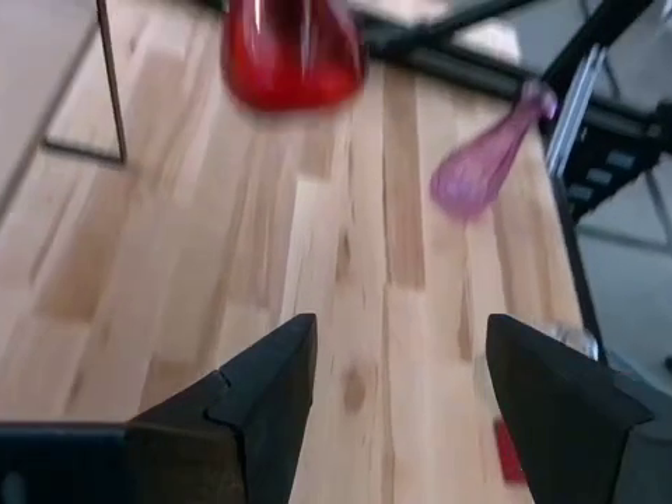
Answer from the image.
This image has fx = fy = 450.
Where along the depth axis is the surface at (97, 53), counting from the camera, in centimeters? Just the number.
44.4
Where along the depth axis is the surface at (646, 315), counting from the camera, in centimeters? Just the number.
163.0
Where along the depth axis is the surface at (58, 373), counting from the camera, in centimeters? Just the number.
31.0
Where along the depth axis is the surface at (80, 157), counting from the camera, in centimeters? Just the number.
38.9
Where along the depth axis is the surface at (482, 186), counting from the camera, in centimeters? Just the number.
46.1
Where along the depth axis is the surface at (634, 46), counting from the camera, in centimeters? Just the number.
282.0
